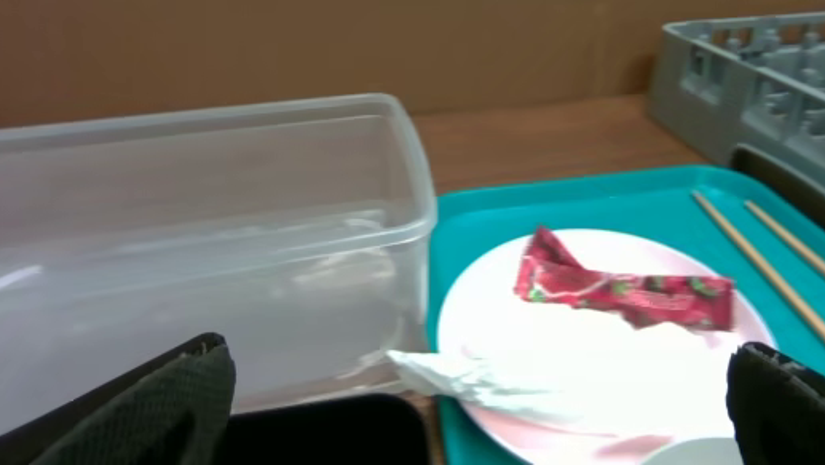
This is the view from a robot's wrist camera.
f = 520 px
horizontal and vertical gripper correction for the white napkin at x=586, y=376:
Right by 5.7cm / down by 15.0cm.
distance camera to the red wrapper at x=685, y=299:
28.9cm.
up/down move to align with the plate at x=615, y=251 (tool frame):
Down by 13.3cm.
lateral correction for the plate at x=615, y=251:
Right.
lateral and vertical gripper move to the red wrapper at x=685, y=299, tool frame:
Right by 11.3cm / down by 11.5cm.
